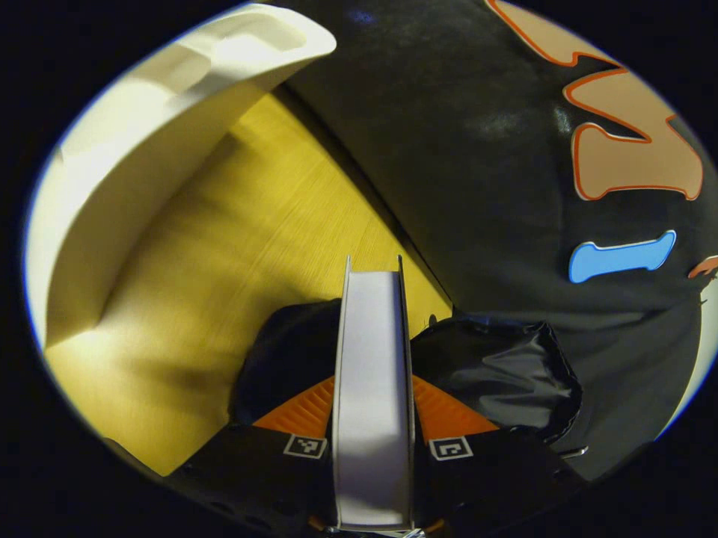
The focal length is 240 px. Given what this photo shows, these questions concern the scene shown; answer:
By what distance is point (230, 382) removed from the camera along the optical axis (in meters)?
0.179

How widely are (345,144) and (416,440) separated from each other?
1.234 ft

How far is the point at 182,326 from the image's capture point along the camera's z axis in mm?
157

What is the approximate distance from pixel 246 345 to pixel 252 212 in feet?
0.494

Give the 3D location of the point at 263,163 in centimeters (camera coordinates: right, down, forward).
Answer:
(-11.3, -13.8, 23.6)

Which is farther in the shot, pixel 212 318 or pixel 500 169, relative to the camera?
pixel 500 169

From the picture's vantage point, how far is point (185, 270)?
0.166 metres

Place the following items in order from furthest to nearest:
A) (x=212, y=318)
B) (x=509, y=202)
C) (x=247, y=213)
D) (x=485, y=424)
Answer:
(x=509, y=202)
(x=247, y=213)
(x=212, y=318)
(x=485, y=424)

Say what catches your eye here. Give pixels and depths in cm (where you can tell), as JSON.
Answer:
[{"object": "white bookshelf", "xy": [146, 134]}, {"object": "book", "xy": [372, 373], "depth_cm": 10.9}]

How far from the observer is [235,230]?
210 millimetres

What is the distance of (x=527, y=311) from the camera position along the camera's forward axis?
552 millimetres

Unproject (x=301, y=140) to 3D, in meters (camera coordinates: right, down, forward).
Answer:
(-0.084, -0.203, 0.283)

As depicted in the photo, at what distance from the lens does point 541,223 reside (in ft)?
0.921

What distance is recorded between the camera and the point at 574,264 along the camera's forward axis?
321mm

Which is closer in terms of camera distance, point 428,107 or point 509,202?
point 428,107

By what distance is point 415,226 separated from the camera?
1.327ft

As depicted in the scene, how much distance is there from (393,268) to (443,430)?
0.371 meters

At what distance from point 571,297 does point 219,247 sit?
0.696 meters
